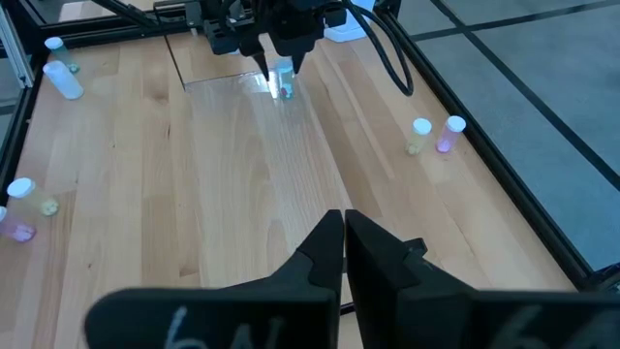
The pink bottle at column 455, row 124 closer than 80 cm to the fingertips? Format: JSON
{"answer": true}
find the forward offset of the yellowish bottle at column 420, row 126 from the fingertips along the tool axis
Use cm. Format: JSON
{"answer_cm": 36.1}
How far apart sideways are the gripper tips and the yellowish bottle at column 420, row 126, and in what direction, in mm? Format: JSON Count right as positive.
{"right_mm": 152}
